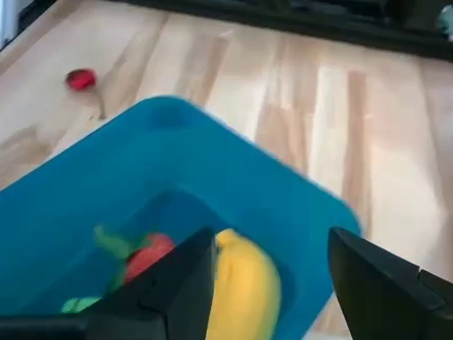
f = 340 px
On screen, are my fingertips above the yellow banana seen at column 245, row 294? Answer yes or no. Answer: Yes.
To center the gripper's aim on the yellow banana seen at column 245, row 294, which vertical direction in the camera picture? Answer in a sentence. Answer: Move the hand down.
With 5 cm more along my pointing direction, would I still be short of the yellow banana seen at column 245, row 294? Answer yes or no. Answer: no
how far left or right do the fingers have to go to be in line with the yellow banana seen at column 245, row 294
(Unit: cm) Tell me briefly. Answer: Should be 1.2 cm to the left.
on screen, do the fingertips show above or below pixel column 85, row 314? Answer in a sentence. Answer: The fingertips appear above pixel column 85, row 314 in the image.
